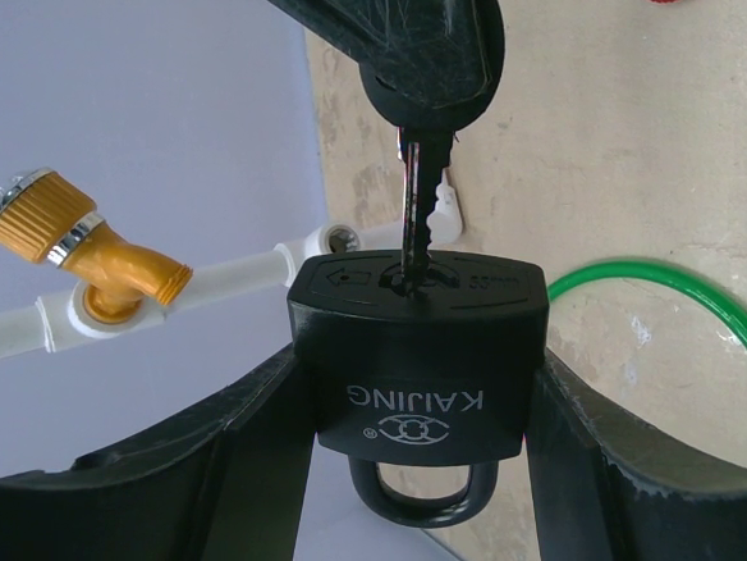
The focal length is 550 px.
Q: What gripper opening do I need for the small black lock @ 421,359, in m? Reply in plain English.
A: roughly 0.053 meters
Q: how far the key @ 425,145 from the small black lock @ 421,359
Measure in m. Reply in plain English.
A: About 0.043 meters apart.
